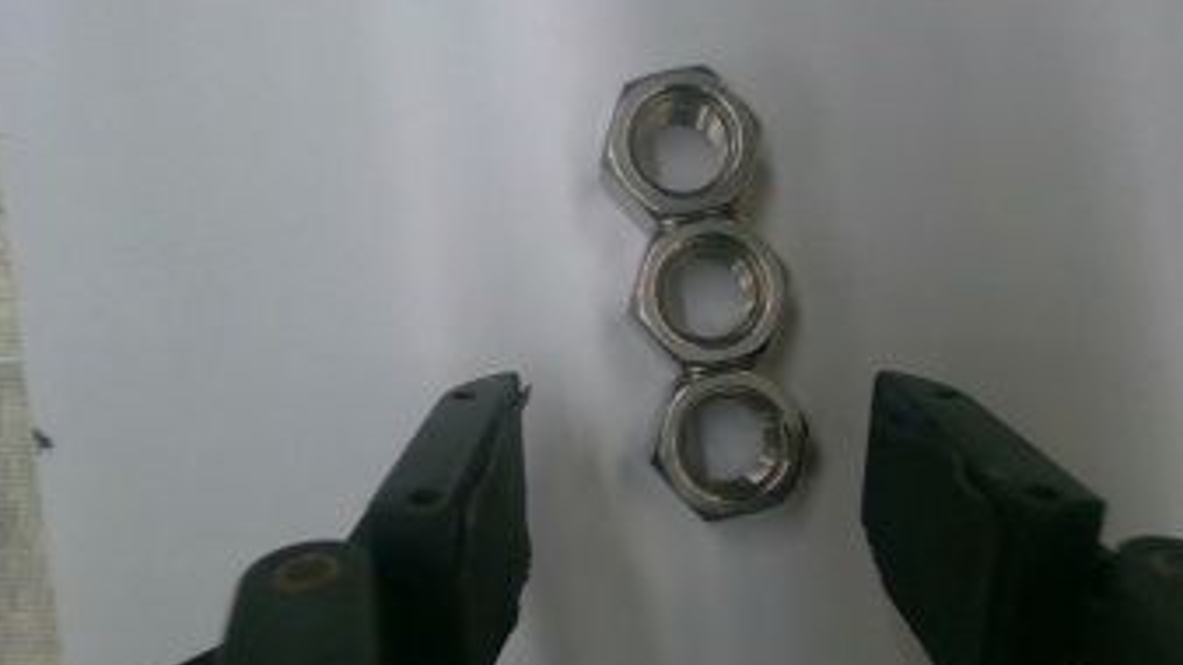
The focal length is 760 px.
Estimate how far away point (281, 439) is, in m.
0.117
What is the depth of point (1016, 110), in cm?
11.7
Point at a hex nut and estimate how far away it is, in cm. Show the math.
Location: (715, 239)
Edges: (635, 292), (785, 292)
Span in pixels = 785 - 635 = 150 px
Real span ~ 2.2 cm
Distance = focal length * real span / span in pixels = 760 * 2.2 / 150 = 11.1 cm
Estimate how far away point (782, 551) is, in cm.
11.7
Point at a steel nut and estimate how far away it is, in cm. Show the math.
Location: (684, 96)
Edges: (603, 161), (757, 126)
Span in pixels = sqrt((757 - 603)**2 + (161 - 126)**2) = 158 px
Real span ~ 2.3 cm
Distance = focal length * real span / span in pixels = 760 * 2.3 / 158 = 11.1 cm
